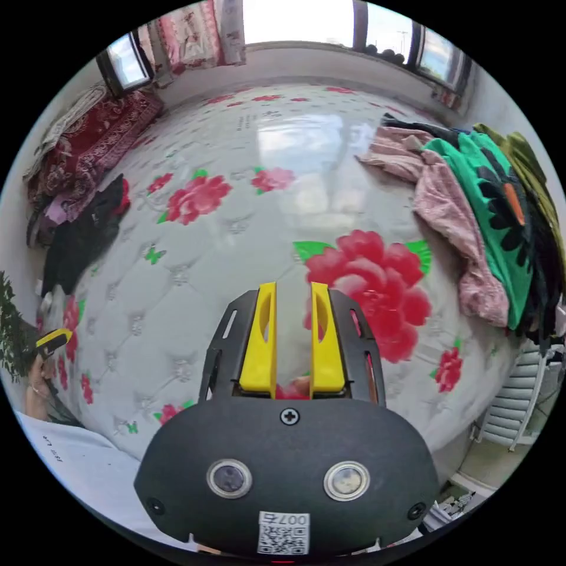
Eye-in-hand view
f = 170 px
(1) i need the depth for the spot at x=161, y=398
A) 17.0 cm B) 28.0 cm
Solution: A)
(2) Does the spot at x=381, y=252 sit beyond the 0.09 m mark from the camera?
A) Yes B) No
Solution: A)
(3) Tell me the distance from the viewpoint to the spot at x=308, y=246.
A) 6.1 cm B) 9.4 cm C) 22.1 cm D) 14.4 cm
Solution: C)
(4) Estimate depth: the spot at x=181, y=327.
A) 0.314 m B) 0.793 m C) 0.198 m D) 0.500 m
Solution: C)
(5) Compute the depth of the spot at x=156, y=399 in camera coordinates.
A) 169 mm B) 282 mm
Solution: A)
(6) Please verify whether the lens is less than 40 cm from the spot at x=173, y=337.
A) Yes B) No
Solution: A)
